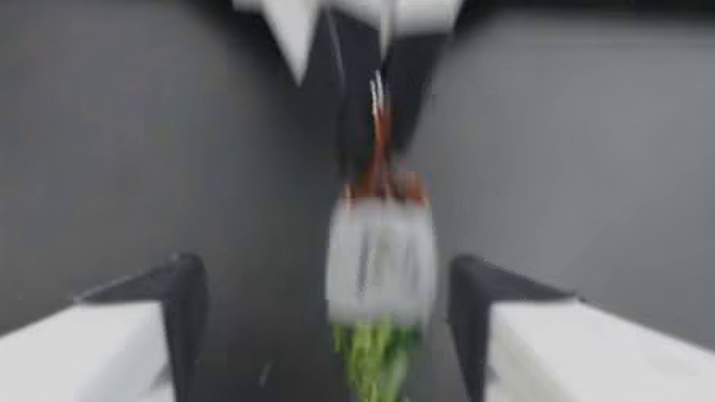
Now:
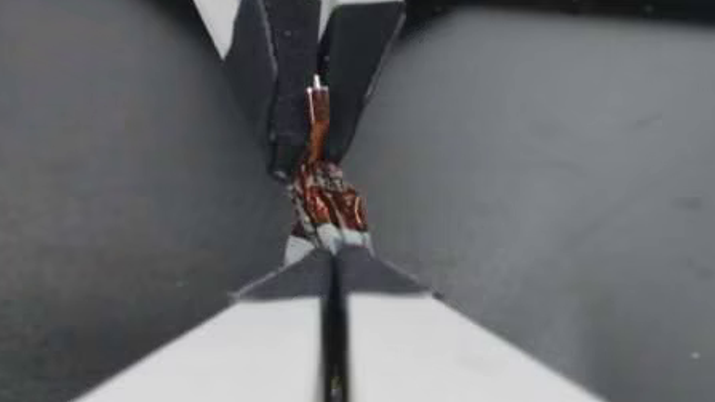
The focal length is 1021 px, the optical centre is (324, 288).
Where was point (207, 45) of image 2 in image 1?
[258, 58]
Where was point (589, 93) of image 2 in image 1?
[621, 96]
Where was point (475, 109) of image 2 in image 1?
[513, 113]
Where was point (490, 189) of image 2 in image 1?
[528, 187]
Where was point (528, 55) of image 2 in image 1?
[563, 60]
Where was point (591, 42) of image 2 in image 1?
[622, 47]
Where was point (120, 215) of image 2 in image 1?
[183, 216]
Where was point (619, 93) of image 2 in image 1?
[651, 95]
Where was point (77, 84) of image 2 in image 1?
[139, 96]
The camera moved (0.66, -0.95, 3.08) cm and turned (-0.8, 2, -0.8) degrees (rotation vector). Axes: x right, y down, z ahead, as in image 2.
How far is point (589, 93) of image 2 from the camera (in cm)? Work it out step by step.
Match in image 1: (621, 96)
Lens distortion: small
With the camera's turn undone = (621, 96) rotated by (0.8, -2, 0.8) degrees = (586, 87)
Disparity in y = 87 - 93 = -6 px, too small to triangulate
Estimated depth ≈ 53.5 cm
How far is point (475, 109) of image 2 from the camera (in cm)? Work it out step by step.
Match in image 1: (513, 113)
Lens distortion: small
With the camera's turn undone = (513, 113) rotated by (0.8, -2, 0.8) degrees = (479, 102)
Disparity in y = 102 - 109 = -7 px, too small to triangulate
Estimated depth ≈ 51.7 cm
